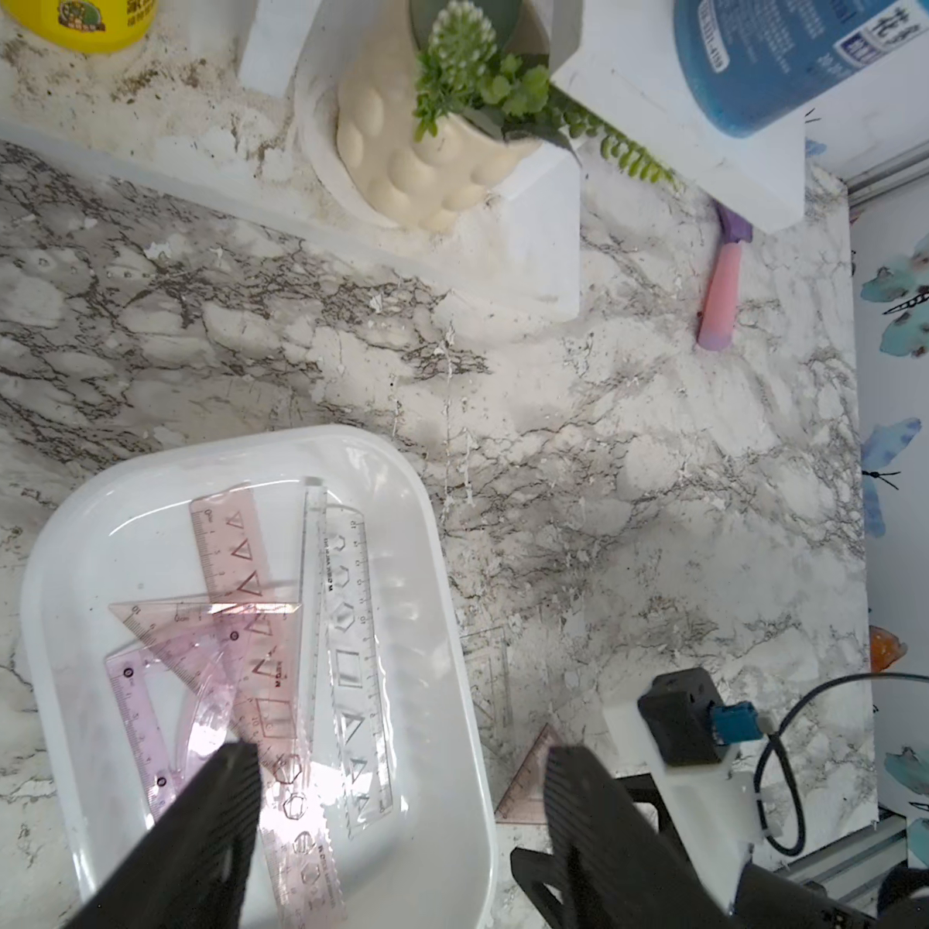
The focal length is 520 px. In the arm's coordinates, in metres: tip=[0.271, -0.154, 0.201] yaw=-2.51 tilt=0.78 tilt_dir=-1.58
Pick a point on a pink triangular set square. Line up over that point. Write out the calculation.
Pink triangular set square: at (207, 636)
Where the gripper would land: (209, 630)
Gap right in the picture ~ -0.001 m
Gap up in the picture ~ -0.002 m
Picture right, in the arm's axes = (cos(yaw), sin(yaw)) = (cos(-2.51), sin(-2.51)) = (-0.807, -0.590)
Picture up, in the arm's axes = (-sin(yaw), cos(yaw)) = (0.590, -0.807)
Move = gap right * picture right + gap up * picture up = -0.001 * (-0.807, -0.590) + (-0.002) * (0.590, -0.807) = (0.000, 0.002) m
New position = tip + move = (0.271, -0.154) + (0.000, 0.002) = (0.271, -0.152) m
Distance to move = sqrt(0.000**2 + 0.002**2) = 0.002 m
Lined up before the move (within 0.02 m)? 0.002 < 0.02, so yes
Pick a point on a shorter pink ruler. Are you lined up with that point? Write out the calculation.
Shorter pink ruler: at (134, 714)
Where the gripper would land: (209, 630)
Gap right in the picture ~ -0.031 m
Gap up in the picture ~ -0.032 m
Picture right, in the arm's axes = (cos(yaw), sin(yaw)) = (cos(-2.51), sin(-2.51)) = (-0.807, -0.590)
Picture up, in the arm's axes = (-sin(yaw), cos(yaw)) = (0.590, -0.807)
Move = gap right * picture right + gap up * picture up = -0.031 * (-0.807, -0.590) + (-0.032) * (0.590, -0.807) = (0.006, 0.044) m
New position = tip + move = (0.271, -0.154) + (0.006, 0.044) = (0.277, -0.110) m
Distance to move = sqrt(0.006**2 + 0.044**2) = 0.044 m
Lined up (within 0.02 m)? 0.044 >= 0.02, so no
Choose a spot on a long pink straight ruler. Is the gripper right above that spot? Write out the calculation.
Long pink straight ruler: at (223, 547)
Where the gripper would land: (209, 630)
Gap right in the picture ~ 0.006 m
Gap up in the picture ~ 0.038 m
Picture right, in the arm's axes = (cos(yaw), sin(yaw)) = (cos(-2.51), sin(-2.51)) = (-0.807, -0.590)
Picture up, in the arm's axes = (-sin(yaw), cos(yaw)) = (0.590, -0.807)
Move = gap right * picture right + gap up * picture up = 0.006 * (-0.807, -0.590) + 0.038 * (0.590, -0.807) = (0.018, -0.034) m
New position = tip + move = (0.271, -0.154) + (0.018, -0.034) = (0.289, -0.188) m
Distance to move = sqrt(0.018**2 + (-0.034)**2) = 0.038 m
Lined up (within 0.02 m)? 0.038 >= 0.02, so no
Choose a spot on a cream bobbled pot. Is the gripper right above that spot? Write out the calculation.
Cream bobbled pot: at (414, 176)
Where the gripper would land: (209, 630)
Gap right in the picture ~ 0.079 m
Gap up in the picture ~ 0.213 m
Picture right, in the arm's axes = (cos(yaw), sin(yaw)) = (cos(-2.51), sin(-2.51)) = (-0.807, -0.590)
Picture up, in the arm's axes = (-sin(yaw), cos(yaw)) = (0.590, -0.807)
Move = gap right * picture right + gap up * picture up = 0.079 * (-0.807, -0.590) + 0.213 * (0.590, -0.807) = (0.062, -0.219) m
New position = tip + move = (0.271, -0.154) + (0.062, -0.219) = (0.333, -0.373) m
Distance to move = sqrt(0.062**2 + (-0.219)**2) = 0.228 m
Lined up (within 0.02 m)? 0.228 >= 0.02, so no
